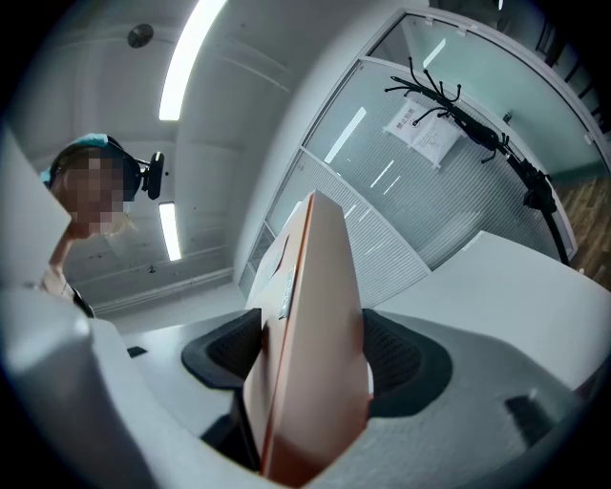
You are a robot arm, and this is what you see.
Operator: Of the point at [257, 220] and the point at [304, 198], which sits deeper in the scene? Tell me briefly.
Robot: I'd go with the point at [257, 220].
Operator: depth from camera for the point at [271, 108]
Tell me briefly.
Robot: It's about 5 ft away.
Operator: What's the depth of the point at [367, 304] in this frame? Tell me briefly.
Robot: Close to 4 ft.
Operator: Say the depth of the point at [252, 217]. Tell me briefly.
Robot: Somewhere near 7 ft.
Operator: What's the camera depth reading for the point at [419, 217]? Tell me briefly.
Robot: 3 ft from the camera.
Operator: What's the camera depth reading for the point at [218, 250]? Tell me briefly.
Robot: Approximately 10 ft.
